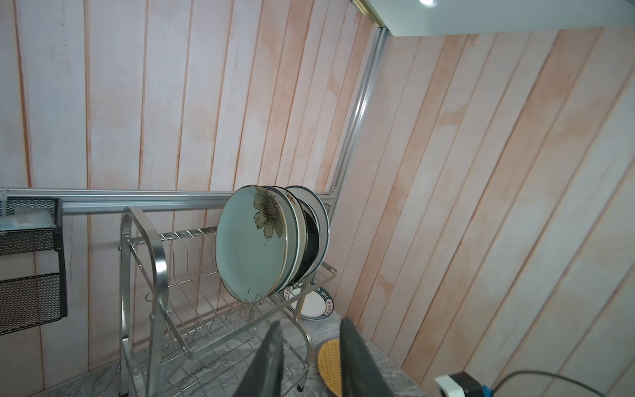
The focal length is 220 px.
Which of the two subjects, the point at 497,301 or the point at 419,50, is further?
the point at 419,50

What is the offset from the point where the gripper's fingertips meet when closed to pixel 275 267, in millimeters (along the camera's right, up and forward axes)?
(-60, -49, 272)

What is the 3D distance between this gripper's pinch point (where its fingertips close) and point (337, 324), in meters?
0.797

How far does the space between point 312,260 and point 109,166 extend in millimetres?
411

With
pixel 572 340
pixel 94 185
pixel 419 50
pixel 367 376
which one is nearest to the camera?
pixel 367 376

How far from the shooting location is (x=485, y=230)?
0.611m

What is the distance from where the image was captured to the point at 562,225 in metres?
0.518

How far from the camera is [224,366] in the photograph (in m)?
0.556

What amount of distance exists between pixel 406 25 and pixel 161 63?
27.06 inches

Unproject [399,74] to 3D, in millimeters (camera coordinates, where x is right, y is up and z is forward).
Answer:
(294, 404, 748)

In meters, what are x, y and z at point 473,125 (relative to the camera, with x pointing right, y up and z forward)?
(0.453, 0.203, 0.624)

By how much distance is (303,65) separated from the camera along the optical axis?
2.064ft

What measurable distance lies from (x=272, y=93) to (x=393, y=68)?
44.7 centimetres

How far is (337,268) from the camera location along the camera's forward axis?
0.927 metres

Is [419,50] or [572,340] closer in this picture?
[572,340]

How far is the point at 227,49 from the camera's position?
0.485 m

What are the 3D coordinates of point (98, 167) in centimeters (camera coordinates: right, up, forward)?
(-38.7, 6.1, 40.4)

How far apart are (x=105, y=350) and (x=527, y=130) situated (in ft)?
3.637

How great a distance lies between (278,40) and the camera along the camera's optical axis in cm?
55.4

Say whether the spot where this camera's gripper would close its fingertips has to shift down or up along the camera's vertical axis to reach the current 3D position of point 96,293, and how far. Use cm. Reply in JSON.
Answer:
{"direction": "down", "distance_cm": 12.3}

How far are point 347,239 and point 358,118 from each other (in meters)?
0.436

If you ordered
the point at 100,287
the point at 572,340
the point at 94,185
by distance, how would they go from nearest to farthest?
the point at 94,185, the point at 100,287, the point at 572,340

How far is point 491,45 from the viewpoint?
0.593 m

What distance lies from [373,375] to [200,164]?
556mm

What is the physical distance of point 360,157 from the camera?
2.779 ft

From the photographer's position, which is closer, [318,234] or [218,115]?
[318,234]

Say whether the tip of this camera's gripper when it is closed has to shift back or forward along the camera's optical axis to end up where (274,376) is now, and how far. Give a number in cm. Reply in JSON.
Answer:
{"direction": "back", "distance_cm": 2.1}
